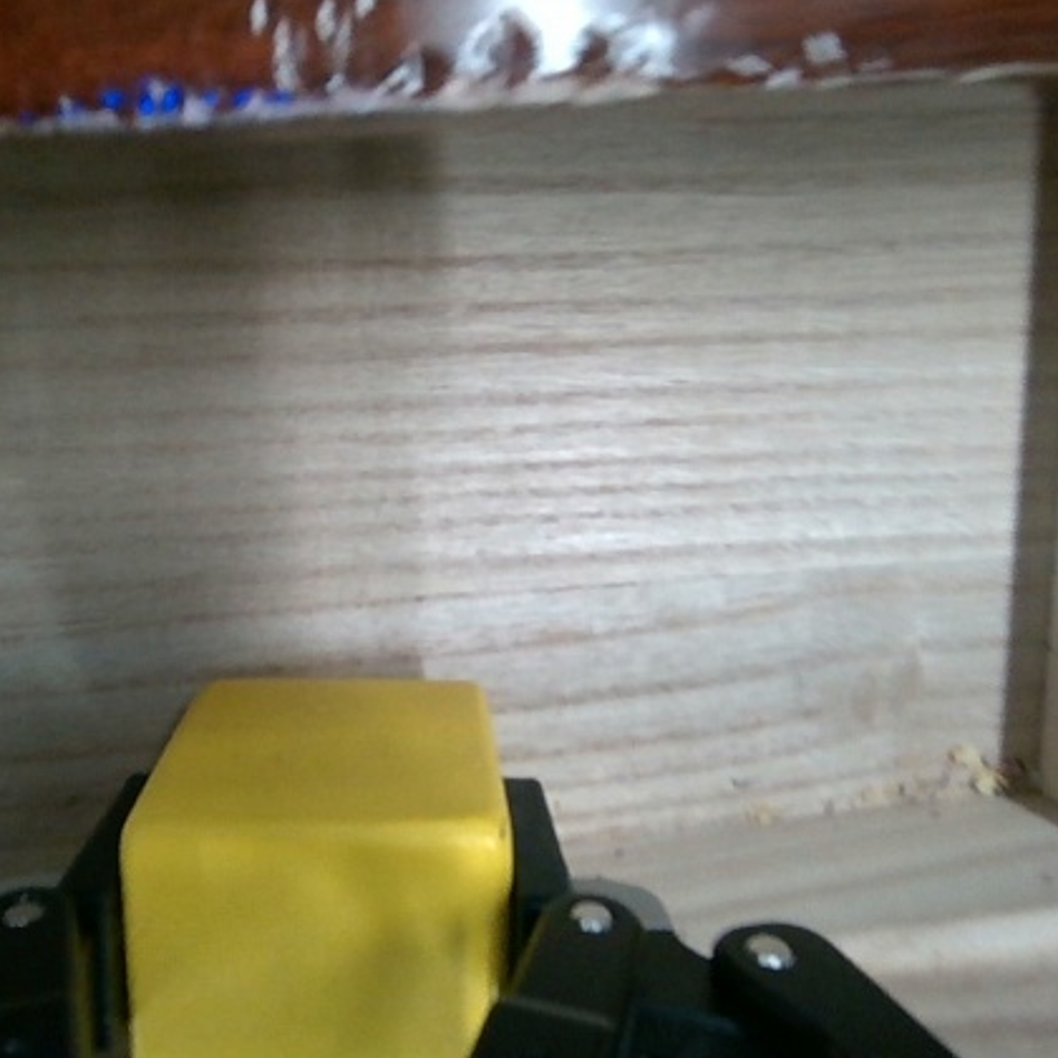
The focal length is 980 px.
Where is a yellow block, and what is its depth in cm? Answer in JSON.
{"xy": [316, 837], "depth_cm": 11.7}
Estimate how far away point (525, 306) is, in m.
0.182
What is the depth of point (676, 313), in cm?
18.6
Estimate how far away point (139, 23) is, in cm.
8.7
